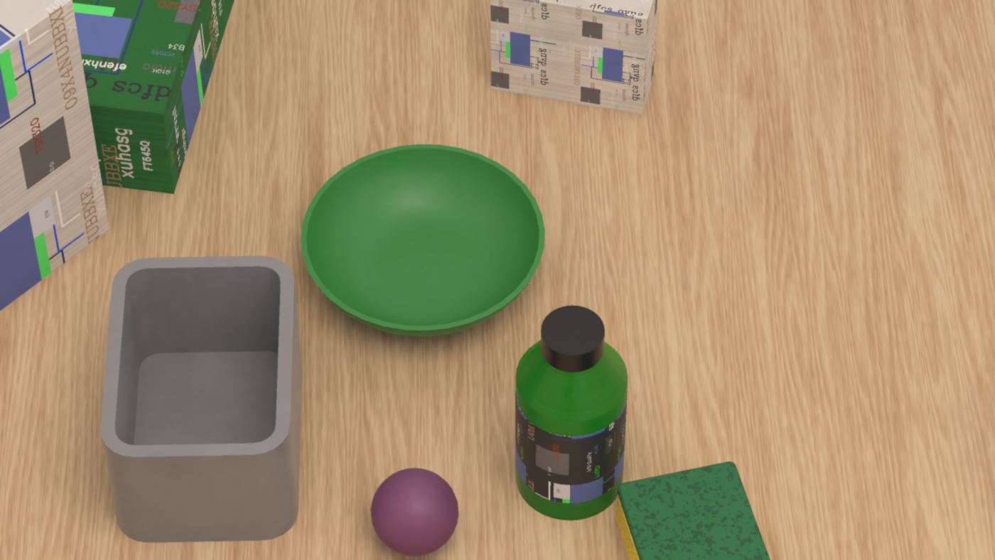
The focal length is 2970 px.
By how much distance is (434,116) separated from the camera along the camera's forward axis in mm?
1637

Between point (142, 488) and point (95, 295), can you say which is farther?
point (95, 295)

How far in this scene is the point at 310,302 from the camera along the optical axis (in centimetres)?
155.4

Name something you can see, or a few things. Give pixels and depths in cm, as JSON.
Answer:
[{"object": "bin", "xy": [203, 391], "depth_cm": 151.3}, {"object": "bowl", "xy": [423, 239], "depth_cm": 157.5}]

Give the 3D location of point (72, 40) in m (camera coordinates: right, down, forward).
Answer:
(-0.211, -0.118, 1.469)

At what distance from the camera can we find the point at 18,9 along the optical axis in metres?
1.446

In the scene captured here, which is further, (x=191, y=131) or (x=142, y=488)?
(x=191, y=131)

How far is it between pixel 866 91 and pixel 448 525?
386mm

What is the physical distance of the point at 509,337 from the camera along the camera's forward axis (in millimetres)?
1538

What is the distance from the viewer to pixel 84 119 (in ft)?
4.964

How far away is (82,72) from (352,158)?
186mm

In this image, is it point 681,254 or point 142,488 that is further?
point 681,254

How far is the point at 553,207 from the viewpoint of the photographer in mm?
1594

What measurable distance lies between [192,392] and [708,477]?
27.0 centimetres

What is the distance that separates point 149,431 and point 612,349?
24.7cm

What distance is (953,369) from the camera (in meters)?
1.524

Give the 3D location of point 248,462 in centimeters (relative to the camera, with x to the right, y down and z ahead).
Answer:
(-11.8, 8.6, 140.7)

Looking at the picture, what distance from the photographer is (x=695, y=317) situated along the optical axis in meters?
1.546
